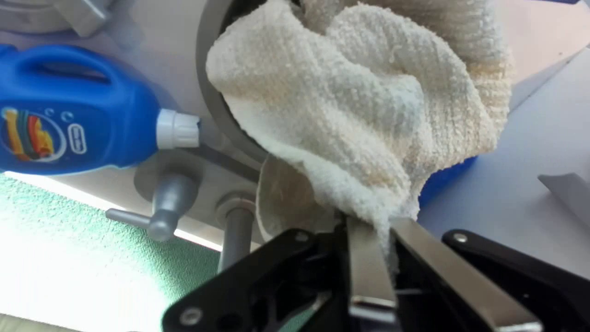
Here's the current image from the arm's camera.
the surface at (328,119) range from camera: 114 millimeters
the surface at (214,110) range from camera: 195 millimeters
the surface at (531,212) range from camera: 188 millimeters
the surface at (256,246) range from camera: 244 millimeters
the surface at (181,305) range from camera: 81 millimeters
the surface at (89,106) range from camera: 176 millimeters
